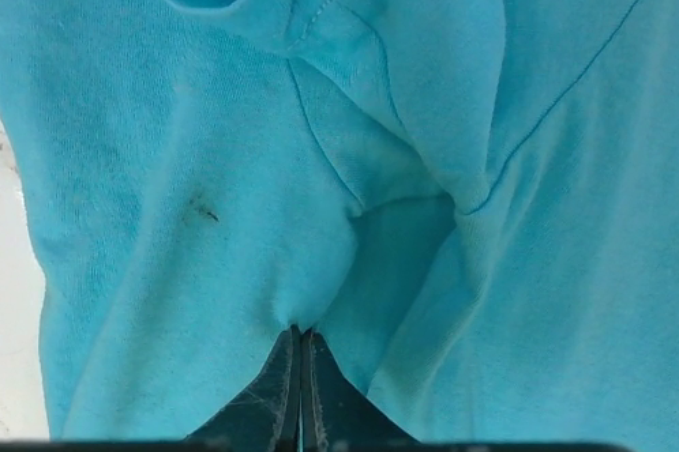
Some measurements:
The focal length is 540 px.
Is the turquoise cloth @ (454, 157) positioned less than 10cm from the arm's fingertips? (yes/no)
Yes
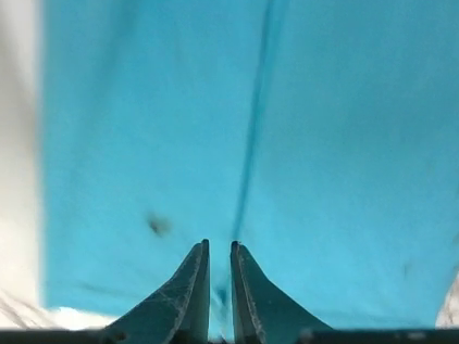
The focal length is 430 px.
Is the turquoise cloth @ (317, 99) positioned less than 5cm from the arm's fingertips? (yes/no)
No
